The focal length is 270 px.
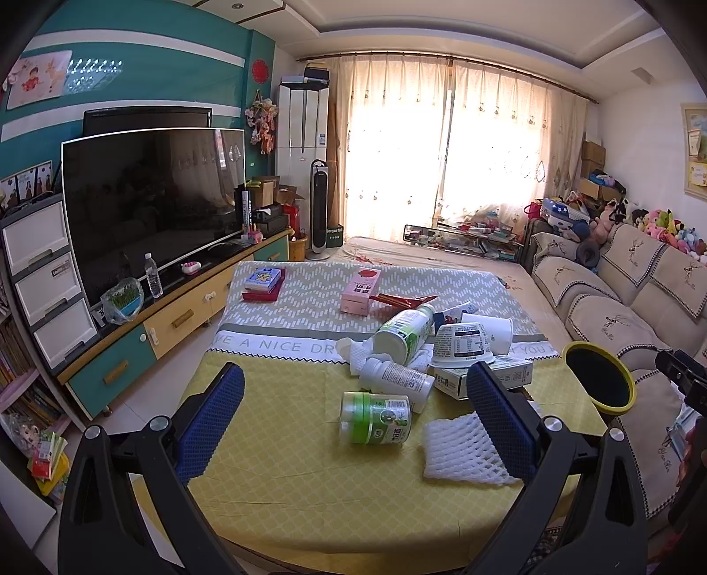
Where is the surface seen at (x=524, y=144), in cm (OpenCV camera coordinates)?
(185.1, -157.2, 215.0)

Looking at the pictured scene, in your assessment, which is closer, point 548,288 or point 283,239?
point 548,288

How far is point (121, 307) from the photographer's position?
933 millimetres

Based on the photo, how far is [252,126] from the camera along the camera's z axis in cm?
200.2

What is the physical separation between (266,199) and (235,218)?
30.4cm

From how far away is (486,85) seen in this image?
1970mm

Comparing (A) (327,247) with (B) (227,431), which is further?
(A) (327,247)

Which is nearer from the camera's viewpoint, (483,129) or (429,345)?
(429,345)

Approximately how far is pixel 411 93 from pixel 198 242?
8.259 ft

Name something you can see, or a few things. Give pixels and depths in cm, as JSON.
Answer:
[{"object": "tabletop", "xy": [286, 464], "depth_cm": 22.9}, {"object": "green-lidded jar", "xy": [375, 418], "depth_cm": 24.1}]

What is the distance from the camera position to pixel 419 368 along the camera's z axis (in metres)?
0.348

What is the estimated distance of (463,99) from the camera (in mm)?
2136

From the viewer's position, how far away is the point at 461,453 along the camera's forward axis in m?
0.222

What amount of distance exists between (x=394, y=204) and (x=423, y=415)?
2.838m

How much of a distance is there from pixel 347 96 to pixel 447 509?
325.8cm

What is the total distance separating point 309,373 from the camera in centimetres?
35.1

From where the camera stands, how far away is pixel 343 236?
119.53 inches

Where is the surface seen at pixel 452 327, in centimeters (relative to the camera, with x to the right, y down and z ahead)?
(13.0, 4.6, 32.9)
